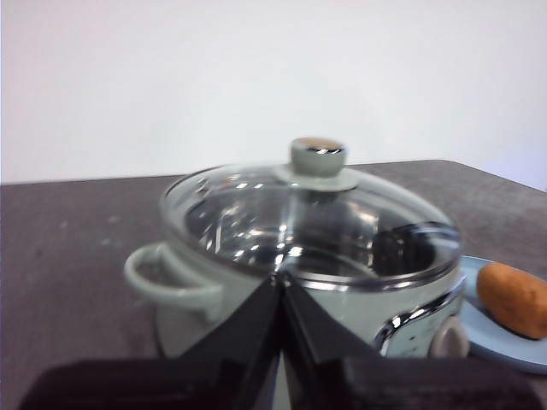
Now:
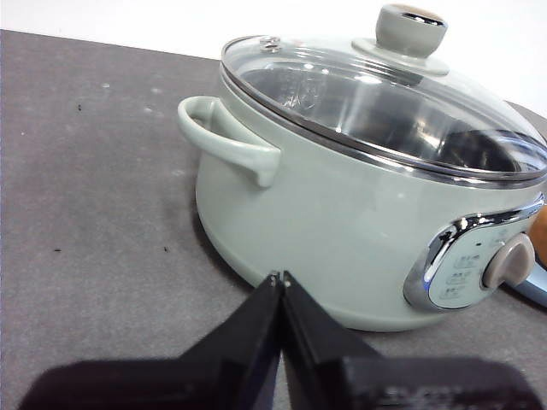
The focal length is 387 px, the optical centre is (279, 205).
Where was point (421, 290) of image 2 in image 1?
hidden
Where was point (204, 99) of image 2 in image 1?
[150, 248]
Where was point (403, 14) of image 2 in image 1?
[309, 149]
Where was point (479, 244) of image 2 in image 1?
[412, 338]
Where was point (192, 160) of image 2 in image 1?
hidden
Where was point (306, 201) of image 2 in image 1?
hidden
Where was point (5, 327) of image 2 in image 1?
out of view
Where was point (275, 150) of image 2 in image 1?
[217, 287]
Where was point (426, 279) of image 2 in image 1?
hidden
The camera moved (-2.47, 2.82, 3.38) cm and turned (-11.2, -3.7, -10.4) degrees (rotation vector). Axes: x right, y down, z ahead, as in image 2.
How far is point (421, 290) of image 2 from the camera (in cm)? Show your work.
Match in image 1: hidden, so can't triangulate
Depth by eye ~ 23.2 cm
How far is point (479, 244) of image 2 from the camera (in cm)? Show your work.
Match in image 1: (412, 338)
Lens distortion: small
Corrected for the turn = (412, 338) rotated by (11.2, 3.7, 10.4) degrees = (414, 283)
Shift in x = 414 - 479 = -65 px
Pixels from centre = 414 - 279 = 135 px
Depth = (focal length * move right - pixels from centre * move ahead) / shift = (387 * (-2.47) - 135 * 3.38) / (-65) = (-955.89 - 456.3) / (-65) = -1412.19 / (-65) = 21.7 cm
